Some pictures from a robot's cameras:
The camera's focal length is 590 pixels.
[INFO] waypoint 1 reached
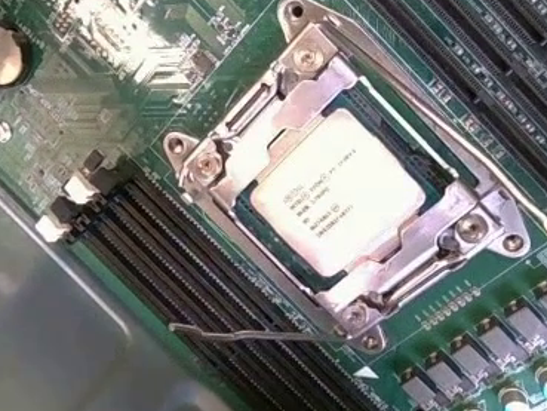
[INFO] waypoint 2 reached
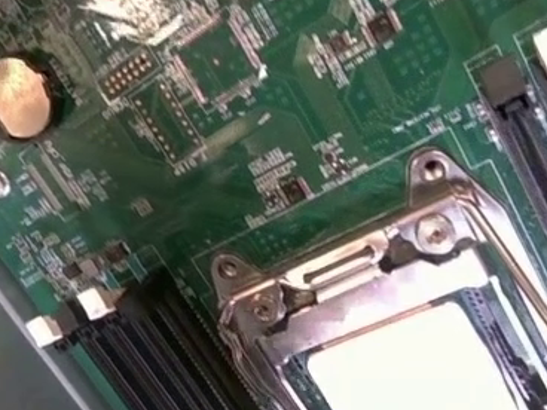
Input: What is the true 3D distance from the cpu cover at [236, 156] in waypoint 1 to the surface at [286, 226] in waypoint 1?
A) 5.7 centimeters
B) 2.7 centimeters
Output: B
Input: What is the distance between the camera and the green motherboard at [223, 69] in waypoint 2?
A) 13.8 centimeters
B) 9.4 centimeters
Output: A
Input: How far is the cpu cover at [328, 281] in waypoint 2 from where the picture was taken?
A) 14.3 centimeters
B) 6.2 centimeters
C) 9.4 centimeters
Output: A
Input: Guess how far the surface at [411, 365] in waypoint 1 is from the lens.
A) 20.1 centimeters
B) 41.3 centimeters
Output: A
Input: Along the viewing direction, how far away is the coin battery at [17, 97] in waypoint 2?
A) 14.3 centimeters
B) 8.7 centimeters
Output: A
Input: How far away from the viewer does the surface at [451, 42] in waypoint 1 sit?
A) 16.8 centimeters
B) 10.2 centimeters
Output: A
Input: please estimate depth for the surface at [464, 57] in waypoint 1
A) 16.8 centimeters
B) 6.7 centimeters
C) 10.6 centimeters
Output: A
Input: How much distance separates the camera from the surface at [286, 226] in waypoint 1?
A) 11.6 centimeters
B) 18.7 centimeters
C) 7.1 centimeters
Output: B
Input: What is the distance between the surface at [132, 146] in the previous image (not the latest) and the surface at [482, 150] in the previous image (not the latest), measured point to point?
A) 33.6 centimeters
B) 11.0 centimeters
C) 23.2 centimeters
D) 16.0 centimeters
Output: B
